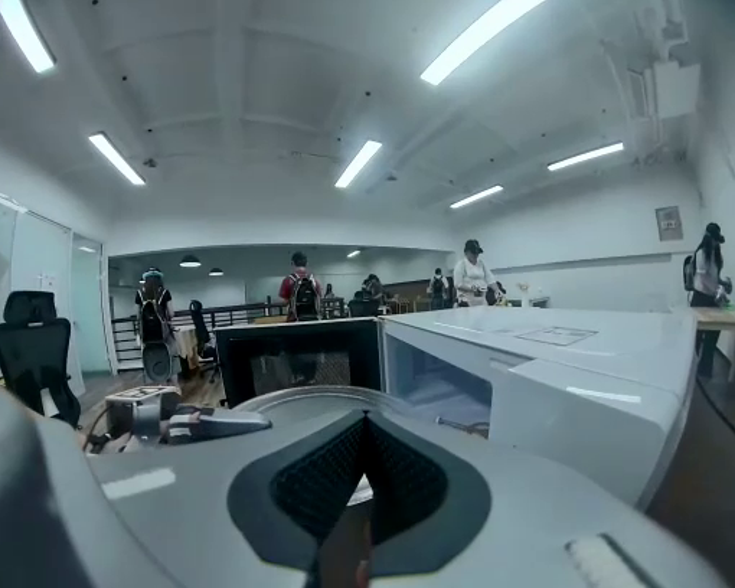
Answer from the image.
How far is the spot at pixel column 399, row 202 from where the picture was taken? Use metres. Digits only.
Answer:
4.96
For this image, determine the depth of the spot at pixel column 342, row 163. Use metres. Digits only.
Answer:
3.74
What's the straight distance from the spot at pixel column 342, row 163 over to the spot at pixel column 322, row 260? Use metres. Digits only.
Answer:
2.08
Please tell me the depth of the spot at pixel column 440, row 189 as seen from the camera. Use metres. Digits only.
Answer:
4.70
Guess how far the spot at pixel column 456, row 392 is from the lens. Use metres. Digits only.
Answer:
0.45
